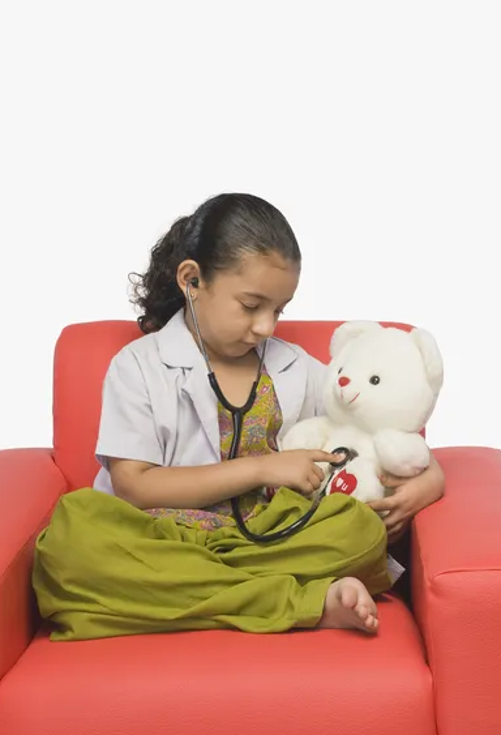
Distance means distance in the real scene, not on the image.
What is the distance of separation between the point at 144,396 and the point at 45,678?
0.65 meters

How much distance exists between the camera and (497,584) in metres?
2.18

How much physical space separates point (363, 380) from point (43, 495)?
66cm

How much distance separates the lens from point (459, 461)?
2.84 meters

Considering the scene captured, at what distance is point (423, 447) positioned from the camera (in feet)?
8.52

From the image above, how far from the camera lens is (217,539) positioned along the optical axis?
2.53 m

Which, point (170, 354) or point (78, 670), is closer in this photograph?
point (78, 670)

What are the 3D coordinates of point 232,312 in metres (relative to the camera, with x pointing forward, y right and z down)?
(2.62, -0.03, -0.10)

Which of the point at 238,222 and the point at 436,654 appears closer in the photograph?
the point at 436,654

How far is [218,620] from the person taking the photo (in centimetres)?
235

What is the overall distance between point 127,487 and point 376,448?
47 cm

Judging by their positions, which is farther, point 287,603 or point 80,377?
point 80,377

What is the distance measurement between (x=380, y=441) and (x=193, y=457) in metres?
0.38

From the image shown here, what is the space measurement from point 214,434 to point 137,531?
0.31 meters

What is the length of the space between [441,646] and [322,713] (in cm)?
21

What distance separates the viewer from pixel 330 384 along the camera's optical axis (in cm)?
265

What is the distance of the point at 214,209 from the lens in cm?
272

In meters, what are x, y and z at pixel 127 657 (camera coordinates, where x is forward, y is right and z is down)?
(2.26, -0.20, 0.47)

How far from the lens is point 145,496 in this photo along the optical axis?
2584 millimetres

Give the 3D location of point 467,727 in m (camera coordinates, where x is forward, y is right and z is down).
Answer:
(2.19, 0.34, 0.57)

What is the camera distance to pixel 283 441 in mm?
2705
